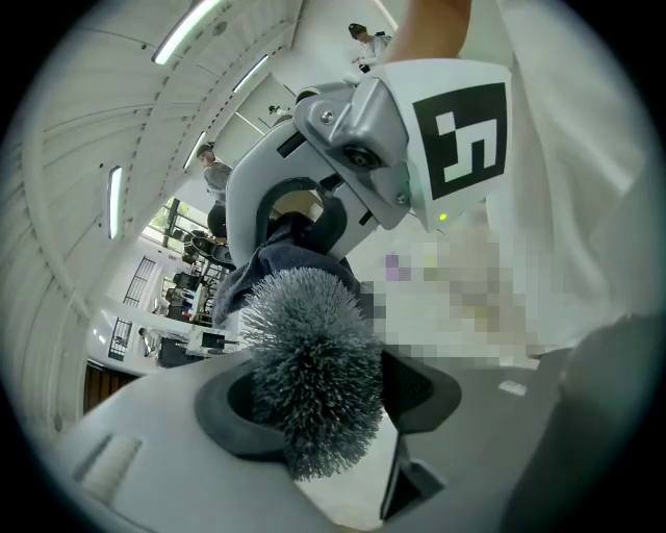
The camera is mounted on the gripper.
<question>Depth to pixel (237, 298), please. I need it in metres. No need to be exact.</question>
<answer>0.09 metres</answer>
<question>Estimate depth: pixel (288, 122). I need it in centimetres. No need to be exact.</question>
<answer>6 centimetres</answer>
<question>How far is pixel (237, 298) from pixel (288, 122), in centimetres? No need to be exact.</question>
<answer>11 centimetres</answer>
